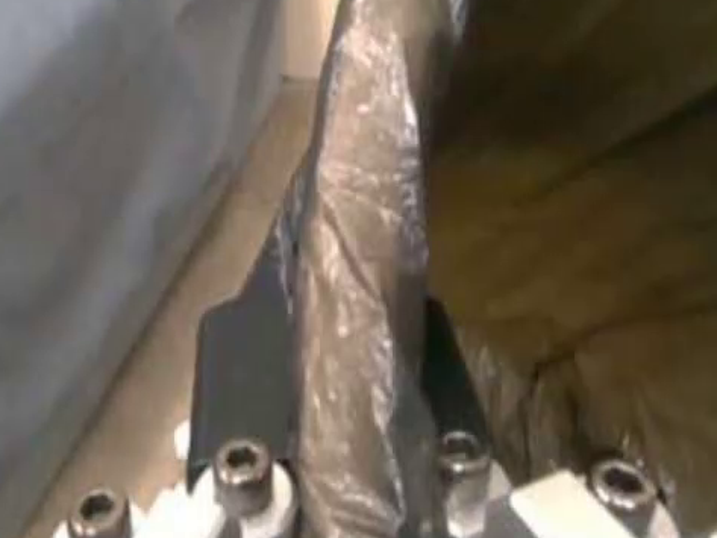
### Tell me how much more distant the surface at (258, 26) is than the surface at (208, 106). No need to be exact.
4 inches

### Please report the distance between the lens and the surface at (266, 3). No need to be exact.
33 inches

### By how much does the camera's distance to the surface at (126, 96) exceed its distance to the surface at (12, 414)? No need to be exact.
4 inches

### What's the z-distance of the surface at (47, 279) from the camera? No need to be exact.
20 inches

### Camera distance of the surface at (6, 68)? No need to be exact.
18 inches

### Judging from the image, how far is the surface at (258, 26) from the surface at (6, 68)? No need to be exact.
15 inches

